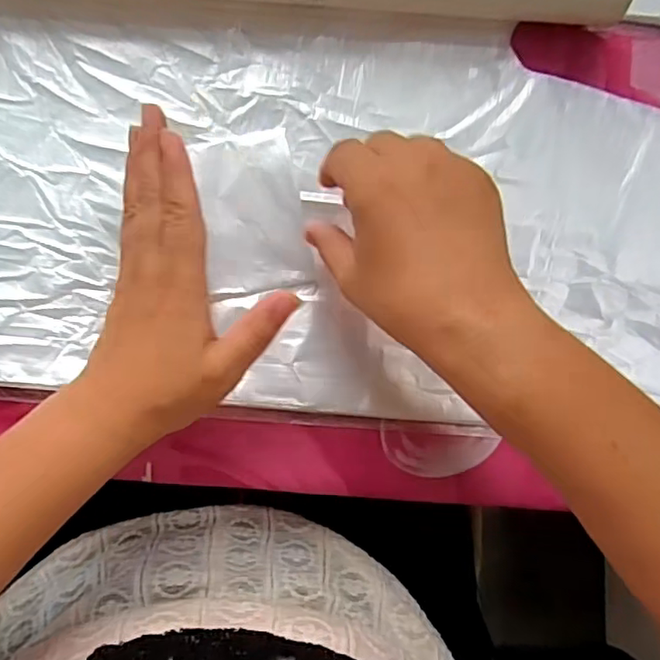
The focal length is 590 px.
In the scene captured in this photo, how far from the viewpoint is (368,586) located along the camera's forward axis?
36.0 centimetres

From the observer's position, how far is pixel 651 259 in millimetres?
369

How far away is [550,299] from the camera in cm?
35.8

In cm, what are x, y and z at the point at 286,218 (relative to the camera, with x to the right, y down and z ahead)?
(-2.5, -6.2, 33.5)

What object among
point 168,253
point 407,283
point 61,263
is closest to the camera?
point 407,283

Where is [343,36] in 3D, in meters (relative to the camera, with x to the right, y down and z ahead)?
(0.007, -0.163, 0.340)

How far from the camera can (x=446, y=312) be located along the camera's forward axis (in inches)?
9.57

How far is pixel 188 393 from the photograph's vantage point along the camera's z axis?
0.270 m

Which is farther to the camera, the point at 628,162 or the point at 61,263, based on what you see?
the point at 628,162

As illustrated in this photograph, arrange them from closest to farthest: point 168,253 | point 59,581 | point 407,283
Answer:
1. point 407,283
2. point 168,253
3. point 59,581

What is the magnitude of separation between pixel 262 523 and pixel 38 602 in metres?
0.147

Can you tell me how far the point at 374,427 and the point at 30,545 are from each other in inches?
7.49

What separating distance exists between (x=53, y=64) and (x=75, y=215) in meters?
0.079

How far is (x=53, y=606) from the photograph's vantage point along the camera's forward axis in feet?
1.108

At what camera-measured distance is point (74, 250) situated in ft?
1.042

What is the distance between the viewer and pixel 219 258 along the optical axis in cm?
33.0

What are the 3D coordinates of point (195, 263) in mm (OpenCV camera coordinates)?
(-64, -31, 278)

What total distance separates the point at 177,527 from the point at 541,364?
0.855 feet

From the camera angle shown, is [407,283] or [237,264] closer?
[407,283]

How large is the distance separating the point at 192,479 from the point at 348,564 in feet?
0.384

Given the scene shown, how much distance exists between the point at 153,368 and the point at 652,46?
35.0cm

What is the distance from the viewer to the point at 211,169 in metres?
0.327
